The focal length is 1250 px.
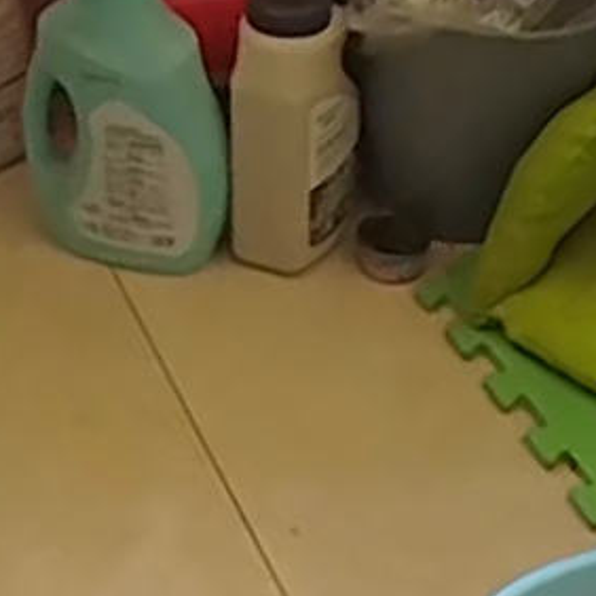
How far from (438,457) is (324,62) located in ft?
1.077

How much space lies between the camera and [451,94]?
103.9 cm

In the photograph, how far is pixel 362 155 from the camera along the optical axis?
1.150 metres

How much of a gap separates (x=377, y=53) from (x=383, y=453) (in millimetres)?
334

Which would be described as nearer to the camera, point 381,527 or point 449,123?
point 381,527

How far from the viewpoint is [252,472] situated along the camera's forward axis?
0.959m

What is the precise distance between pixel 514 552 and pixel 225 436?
0.244 m

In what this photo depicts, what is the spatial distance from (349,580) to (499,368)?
24.3cm

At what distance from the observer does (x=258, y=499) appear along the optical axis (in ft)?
3.080

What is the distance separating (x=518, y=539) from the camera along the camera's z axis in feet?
3.025

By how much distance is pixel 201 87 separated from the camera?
40.62 inches

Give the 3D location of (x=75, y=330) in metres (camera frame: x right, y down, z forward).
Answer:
(-0.182, 0.027, 1.046)

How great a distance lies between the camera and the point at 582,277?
104.6cm

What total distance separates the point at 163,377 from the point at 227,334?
0.232ft

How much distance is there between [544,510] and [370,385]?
184mm

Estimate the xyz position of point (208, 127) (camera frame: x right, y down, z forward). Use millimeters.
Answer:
(-74, -141, 1045)

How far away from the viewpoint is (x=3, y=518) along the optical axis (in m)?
0.889

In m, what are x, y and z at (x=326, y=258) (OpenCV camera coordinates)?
(0.026, -0.035, 1.138)

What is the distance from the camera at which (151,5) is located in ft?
3.223

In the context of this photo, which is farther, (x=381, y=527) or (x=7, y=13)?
(x=7, y=13)
